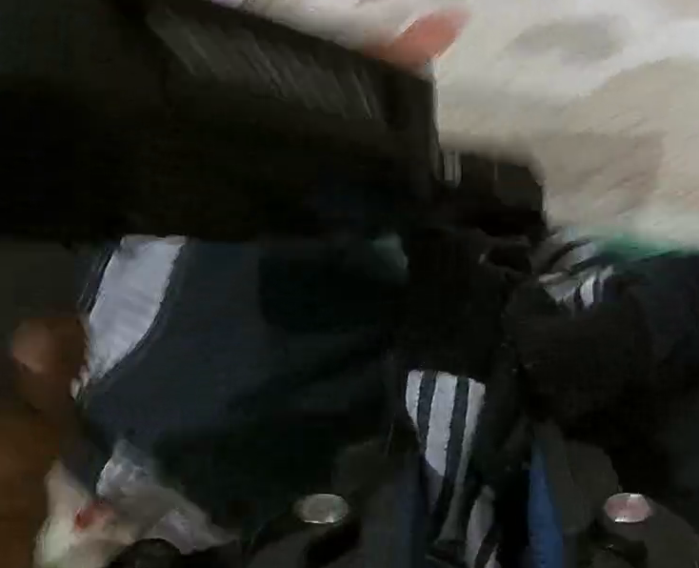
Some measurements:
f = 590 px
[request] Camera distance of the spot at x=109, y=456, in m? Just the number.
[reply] 0.191
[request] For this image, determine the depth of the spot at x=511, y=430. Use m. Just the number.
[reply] 0.109
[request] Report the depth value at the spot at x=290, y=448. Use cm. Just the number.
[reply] 16.5
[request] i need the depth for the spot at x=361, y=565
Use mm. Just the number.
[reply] 74
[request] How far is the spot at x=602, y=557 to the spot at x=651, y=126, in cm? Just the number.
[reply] 20.2
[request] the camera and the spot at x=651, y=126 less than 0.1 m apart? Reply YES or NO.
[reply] NO.
